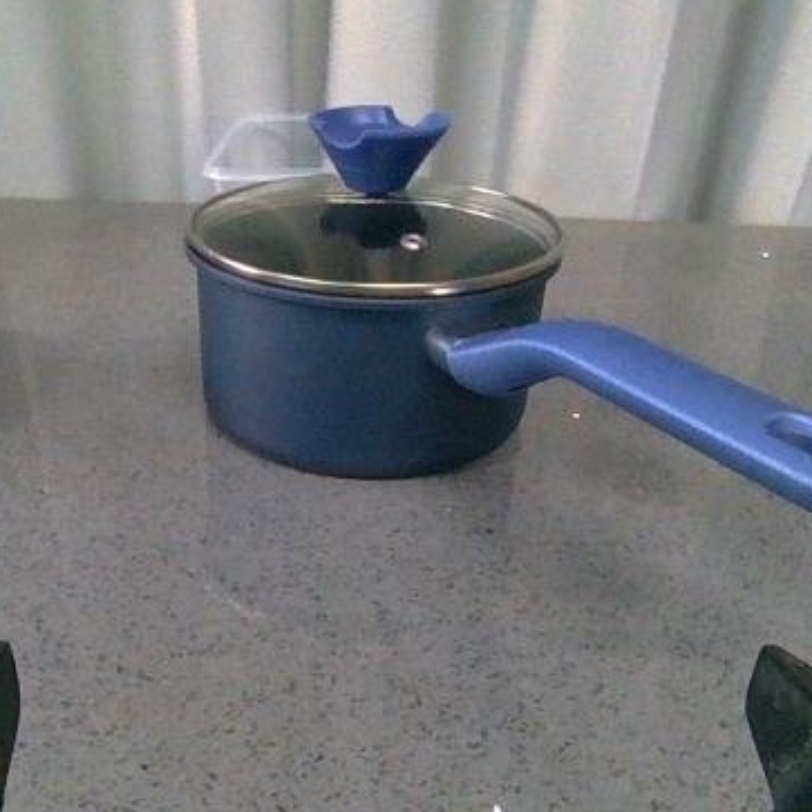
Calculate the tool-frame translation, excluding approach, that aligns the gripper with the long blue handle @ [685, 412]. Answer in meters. right 0.100 meters / down 0.039 meters
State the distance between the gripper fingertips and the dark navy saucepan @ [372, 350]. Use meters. 0.266 meters
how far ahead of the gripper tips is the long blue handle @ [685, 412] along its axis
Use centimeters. 14.5 centimeters
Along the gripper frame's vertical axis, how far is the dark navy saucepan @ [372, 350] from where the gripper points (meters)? down 0.067 meters
